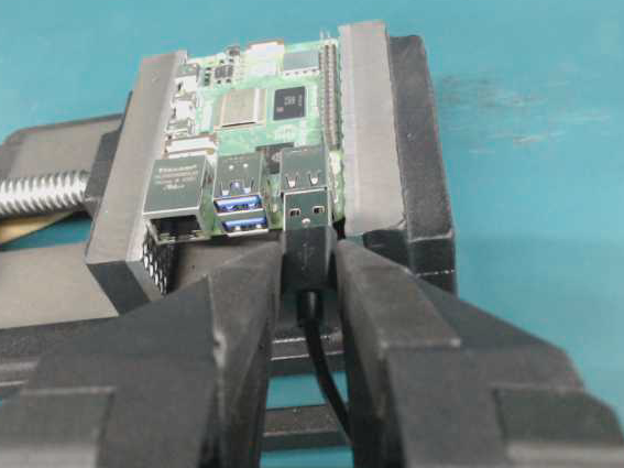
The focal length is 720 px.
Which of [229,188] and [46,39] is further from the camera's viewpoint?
[46,39]

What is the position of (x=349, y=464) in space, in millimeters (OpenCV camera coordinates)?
(11, 67, 209)

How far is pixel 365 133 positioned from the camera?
0.715ft

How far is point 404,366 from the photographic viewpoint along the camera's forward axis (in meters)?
0.086

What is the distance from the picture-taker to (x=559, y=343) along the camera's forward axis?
0.725 ft

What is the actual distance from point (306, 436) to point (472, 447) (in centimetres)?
14.3

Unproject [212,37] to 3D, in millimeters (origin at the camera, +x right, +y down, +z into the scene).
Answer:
(-54, -107, 392)

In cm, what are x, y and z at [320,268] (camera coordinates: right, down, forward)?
(0.2, 0.8, 16.4)

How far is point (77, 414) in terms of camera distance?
7.5 centimetres

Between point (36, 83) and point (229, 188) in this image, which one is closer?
point (229, 188)

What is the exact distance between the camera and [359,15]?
1.242 feet

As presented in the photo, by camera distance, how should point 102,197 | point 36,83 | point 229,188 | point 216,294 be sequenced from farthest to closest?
point 36,83
point 102,197
point 229,188
point 216,294

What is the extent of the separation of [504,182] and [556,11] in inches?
4.84

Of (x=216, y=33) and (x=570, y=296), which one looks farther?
(x=216, y=33)

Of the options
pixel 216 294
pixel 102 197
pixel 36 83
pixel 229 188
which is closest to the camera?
pixel 216 294

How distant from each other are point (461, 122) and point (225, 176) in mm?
141

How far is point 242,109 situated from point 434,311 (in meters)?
0.147

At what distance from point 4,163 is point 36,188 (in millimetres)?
57

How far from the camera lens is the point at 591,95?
0.298 m

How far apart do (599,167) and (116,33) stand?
28.1cm

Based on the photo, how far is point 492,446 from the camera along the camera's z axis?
7.2 cm

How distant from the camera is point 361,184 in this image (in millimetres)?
203

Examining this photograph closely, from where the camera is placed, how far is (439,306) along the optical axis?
0.107m
